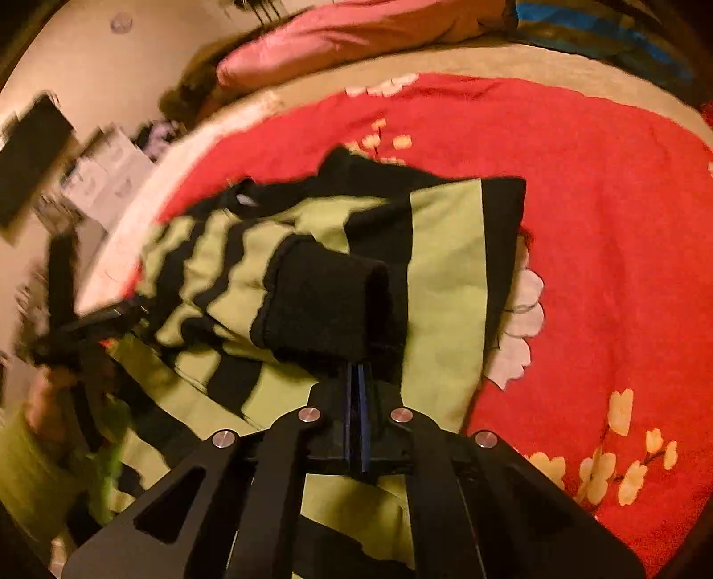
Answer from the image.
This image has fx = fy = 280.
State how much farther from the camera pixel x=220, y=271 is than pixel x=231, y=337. 2.7 cm.
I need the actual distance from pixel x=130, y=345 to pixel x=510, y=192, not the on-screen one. 38.6 cm.
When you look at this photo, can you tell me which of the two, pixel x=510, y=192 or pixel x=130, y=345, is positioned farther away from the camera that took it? Pixel x=130, y=345.
